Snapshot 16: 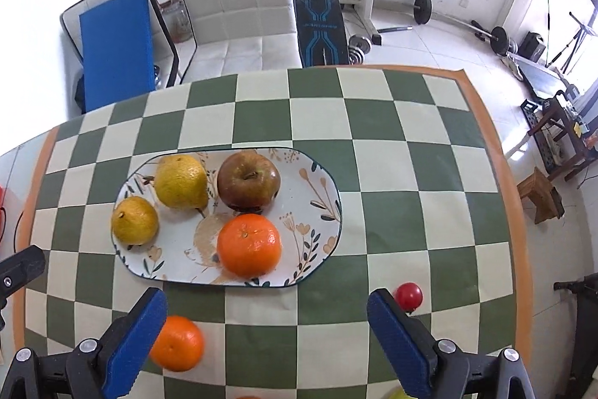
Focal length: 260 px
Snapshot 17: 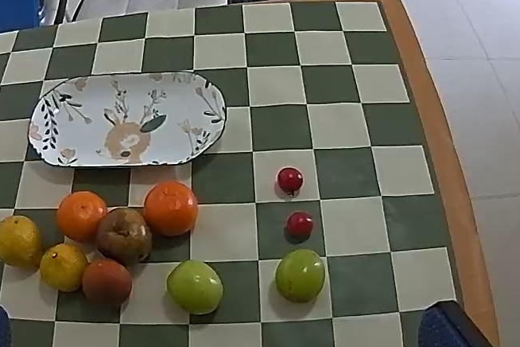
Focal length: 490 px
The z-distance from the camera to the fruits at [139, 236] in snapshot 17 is 0.533 metres.
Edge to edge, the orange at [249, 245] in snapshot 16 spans 0.060 metres.
